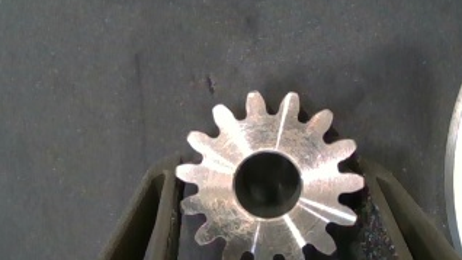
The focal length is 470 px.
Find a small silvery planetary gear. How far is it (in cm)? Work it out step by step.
Position in the image: (270, 180)
Edge pixels: (255, 91), (282, 255)
Apparent size = sqrt((282 - 255)**2 + (255 - 91)**2) = 166 px
Real size ~ 4.0 cm
Distance from the camera = focal length * real size / apparent size = 470 * 4.0 / 166 = 11.3 cm
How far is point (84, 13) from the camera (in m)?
0.129
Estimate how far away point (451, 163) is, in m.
0.119
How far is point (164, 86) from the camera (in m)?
0.129
